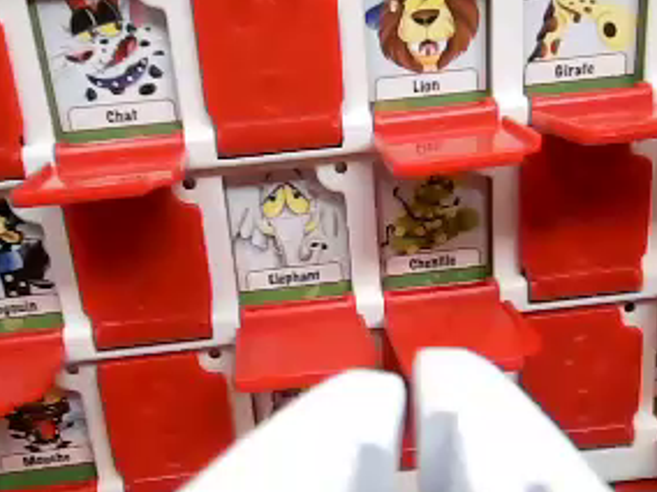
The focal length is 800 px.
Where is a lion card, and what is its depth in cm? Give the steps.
Pixel: (429, 24)
Endpoints: (366, 33), (486, 25)
Size in pixels = √((486 - 366)² + (33 - 25)²) = 120 px
Real size ≈ 2.5 cm
Distance from the camera = focal length × real size / size in pixels = 800 × 2.5 / 120 = 16.7 cm
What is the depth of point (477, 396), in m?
0.093
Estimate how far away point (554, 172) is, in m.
0.168
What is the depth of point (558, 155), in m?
0.166
